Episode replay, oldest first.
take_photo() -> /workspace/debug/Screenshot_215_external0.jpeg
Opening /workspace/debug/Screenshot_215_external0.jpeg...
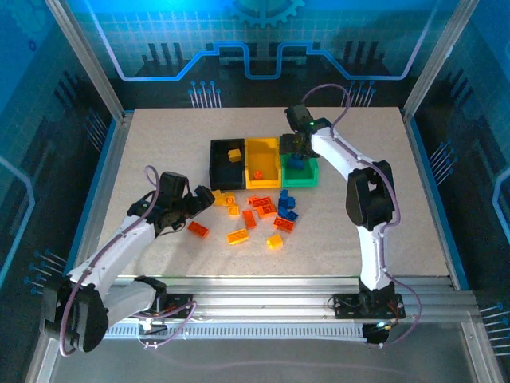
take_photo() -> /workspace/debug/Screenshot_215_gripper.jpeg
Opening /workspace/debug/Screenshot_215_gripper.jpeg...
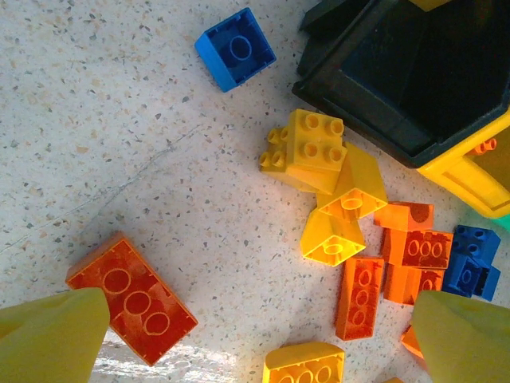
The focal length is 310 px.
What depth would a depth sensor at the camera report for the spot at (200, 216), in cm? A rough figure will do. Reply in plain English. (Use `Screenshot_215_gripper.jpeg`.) It's about 19 centimeters away.
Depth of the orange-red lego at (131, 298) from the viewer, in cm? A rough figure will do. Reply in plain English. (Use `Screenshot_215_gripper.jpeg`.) Around 16 centimeters.
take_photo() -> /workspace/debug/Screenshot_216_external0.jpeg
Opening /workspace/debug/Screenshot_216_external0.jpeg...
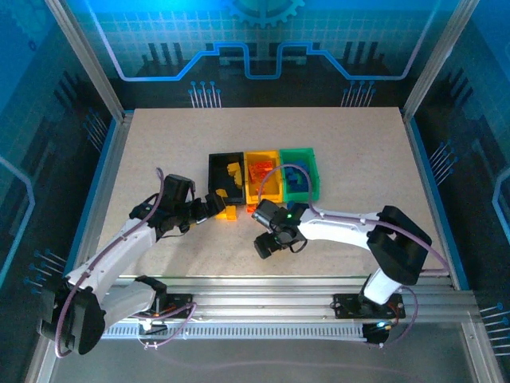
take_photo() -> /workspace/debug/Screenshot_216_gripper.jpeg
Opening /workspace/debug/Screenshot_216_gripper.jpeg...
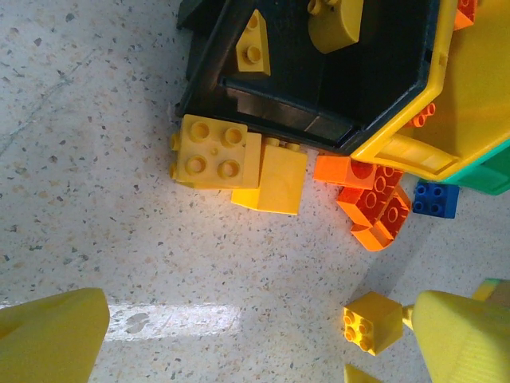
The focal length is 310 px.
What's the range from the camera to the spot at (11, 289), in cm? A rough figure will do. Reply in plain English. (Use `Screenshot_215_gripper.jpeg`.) 15 centimeters from the camera.
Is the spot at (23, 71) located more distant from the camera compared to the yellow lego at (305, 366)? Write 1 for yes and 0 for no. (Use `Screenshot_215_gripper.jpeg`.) 0
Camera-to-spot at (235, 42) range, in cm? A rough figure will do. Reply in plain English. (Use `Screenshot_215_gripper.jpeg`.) The camera is 17 centimeters from the spot at (235, 42).
